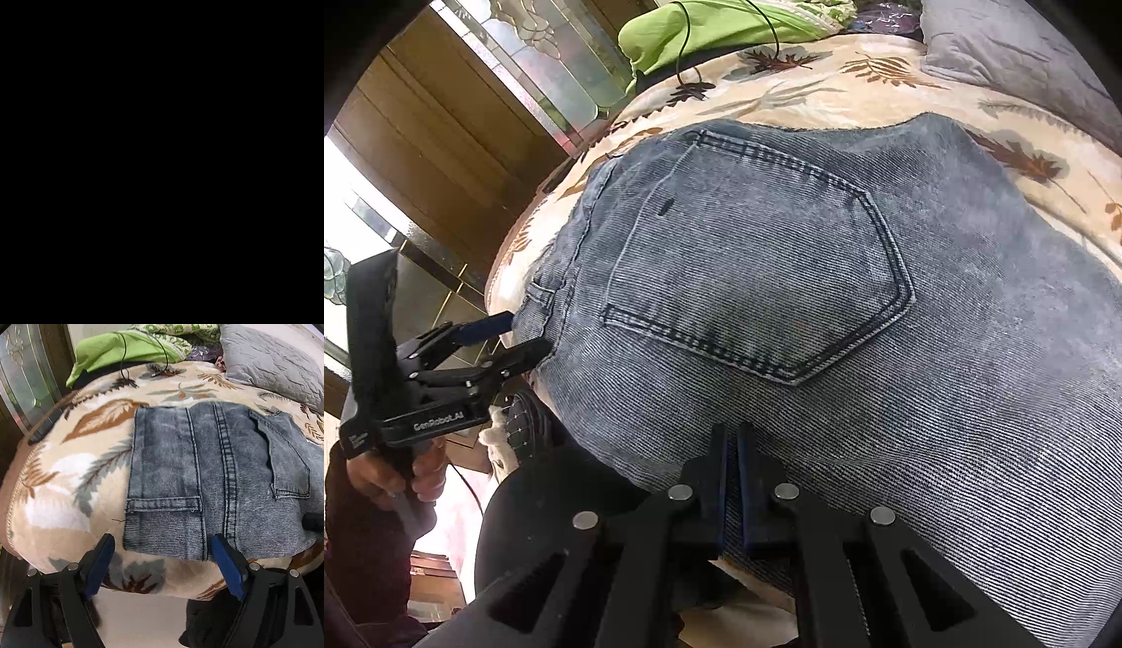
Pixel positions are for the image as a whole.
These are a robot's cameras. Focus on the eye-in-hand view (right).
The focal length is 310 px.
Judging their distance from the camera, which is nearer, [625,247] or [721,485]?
[721,485]

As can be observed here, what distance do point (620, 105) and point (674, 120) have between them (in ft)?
2.246

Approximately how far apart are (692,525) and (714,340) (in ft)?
0.240

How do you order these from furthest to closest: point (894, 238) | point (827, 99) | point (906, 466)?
point (827, 99)
point (894, 238)
point (906, 466)

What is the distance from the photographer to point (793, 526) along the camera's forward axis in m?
0.069

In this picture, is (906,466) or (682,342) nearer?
(906,466)

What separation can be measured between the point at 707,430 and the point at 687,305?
53 mm

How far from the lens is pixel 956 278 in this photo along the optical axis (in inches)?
3.94

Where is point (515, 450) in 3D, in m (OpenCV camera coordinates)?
(-0.530, 0.246, 0.598)

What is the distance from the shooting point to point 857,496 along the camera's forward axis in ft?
0.294

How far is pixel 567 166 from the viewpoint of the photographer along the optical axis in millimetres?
402

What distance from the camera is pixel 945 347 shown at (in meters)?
0.095

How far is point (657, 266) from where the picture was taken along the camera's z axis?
0.138 metres

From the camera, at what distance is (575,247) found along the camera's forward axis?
19.1 cm

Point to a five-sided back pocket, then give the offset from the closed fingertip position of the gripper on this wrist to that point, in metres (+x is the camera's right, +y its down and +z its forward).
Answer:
(753,264), offset (0.010, -0.073, -0.002)

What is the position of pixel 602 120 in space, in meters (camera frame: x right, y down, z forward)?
(-0.394, -0.723, 0.697)

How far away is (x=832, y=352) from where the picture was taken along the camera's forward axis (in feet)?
0.364
